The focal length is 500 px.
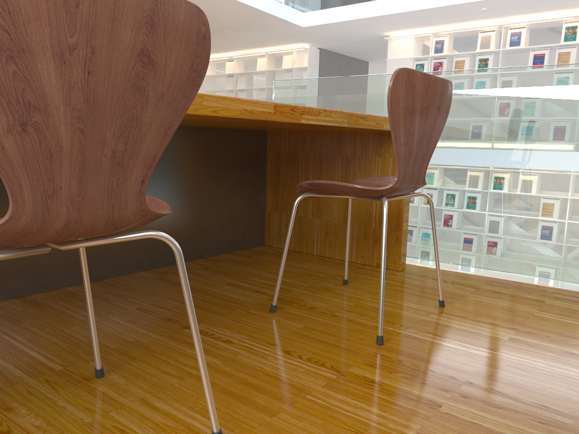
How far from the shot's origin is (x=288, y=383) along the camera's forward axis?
1.05 m

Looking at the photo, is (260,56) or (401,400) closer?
(401,400)

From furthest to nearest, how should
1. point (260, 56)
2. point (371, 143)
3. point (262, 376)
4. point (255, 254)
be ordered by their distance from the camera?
point (260, 56)
point (255, 254)
point (371, 143)
point (262, 376)

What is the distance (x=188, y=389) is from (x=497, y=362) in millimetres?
718

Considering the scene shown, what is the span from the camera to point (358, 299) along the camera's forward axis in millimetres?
1643

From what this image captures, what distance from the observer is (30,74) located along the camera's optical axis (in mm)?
547

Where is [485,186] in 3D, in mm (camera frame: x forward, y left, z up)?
(1930, -756, 116)

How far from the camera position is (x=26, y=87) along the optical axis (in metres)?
0.55

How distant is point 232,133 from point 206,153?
18 cm

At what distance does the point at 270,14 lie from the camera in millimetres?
7488

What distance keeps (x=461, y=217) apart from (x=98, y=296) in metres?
1.37

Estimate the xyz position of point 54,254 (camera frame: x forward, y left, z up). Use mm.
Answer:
(1638, 767, -121)

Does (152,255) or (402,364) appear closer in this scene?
(402,364)

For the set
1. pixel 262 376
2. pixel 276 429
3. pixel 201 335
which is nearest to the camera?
pixel 276 429

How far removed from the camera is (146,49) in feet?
2.13

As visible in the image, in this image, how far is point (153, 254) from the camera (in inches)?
76.7

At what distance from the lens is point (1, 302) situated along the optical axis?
4.97 ft

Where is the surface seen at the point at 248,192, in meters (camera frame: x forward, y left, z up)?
(2.33, 0.19, 0.11)

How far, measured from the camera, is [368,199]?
147 centimetres

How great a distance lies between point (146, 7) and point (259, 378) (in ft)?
2.50

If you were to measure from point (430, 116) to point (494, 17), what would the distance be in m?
6.74

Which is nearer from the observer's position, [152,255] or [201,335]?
[201,335]

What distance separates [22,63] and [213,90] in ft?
35.7
